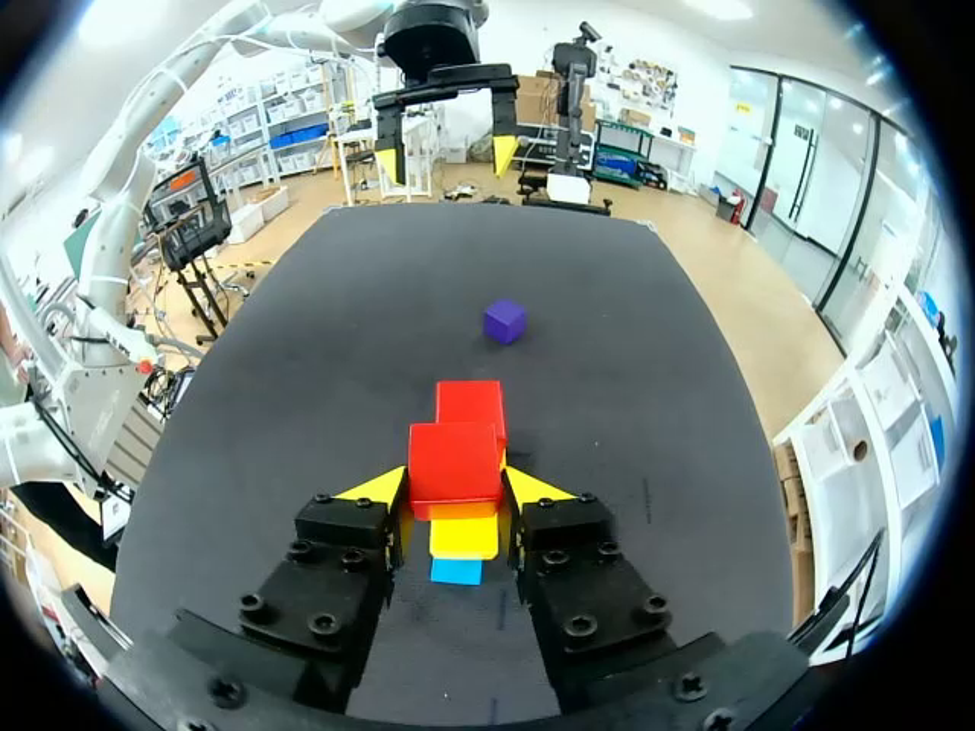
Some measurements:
Q: how wide the purple cube @ (506, 319) is?
1) 0.13 m
2) 0.04 m
3) 0.03 m
4) 0.07 m
A: 2
Q: Can you tell whether the red cube @ (454, 471) is broader than 0.042 m?
1) No
2) Yes
A: 1
Q: Which object, the red cube @ (454, 471) or the purple cube @ (506, 319), has more distance to the camera?
1) the red cube
2) the purple cube
A: 2
